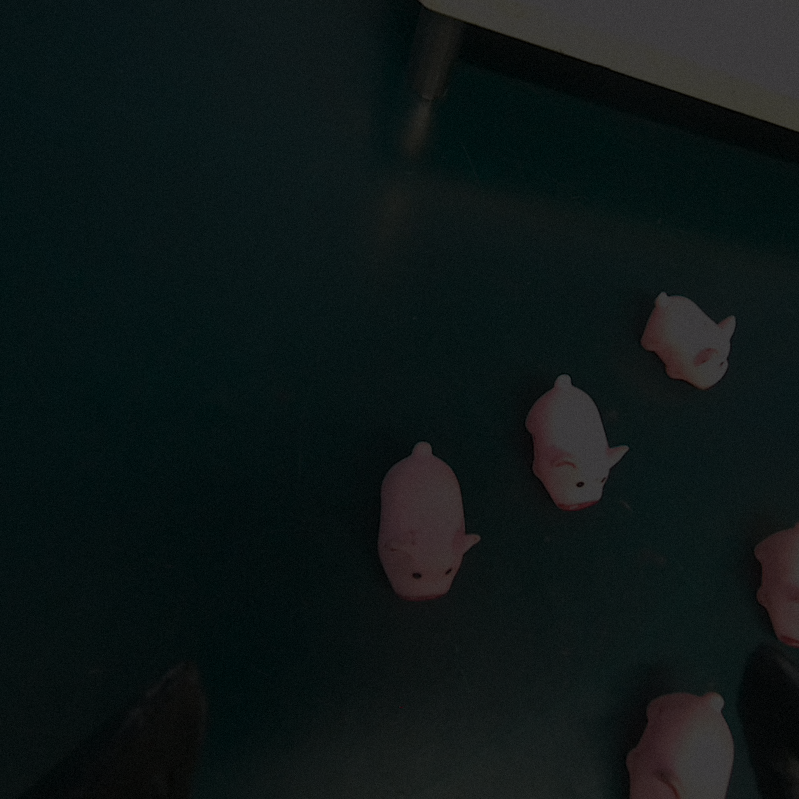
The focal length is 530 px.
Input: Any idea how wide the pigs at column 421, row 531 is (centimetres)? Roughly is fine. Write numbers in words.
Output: three centimetres
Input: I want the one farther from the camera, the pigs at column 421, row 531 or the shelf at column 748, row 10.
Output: the shelf
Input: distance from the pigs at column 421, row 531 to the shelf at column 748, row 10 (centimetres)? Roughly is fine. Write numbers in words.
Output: thirty-two centimetres
